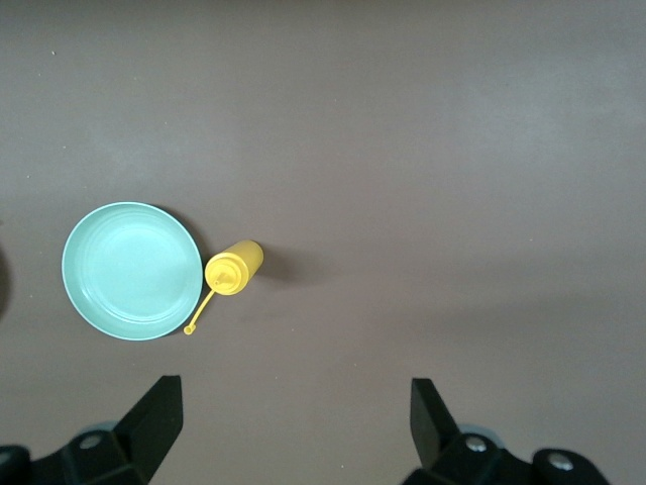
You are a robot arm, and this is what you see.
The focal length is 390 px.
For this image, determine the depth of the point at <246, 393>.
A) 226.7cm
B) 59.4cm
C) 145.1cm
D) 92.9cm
B) 59.4cm
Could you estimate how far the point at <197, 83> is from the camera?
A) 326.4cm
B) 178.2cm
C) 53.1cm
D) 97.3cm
C) 53.1cm
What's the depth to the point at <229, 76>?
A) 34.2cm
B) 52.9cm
B) 52.9cm
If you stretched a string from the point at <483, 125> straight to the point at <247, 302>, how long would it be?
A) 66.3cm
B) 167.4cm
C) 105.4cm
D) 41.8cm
D) 41.8cm
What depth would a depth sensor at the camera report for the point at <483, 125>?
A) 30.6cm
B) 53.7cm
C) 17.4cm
B) 53.7cm
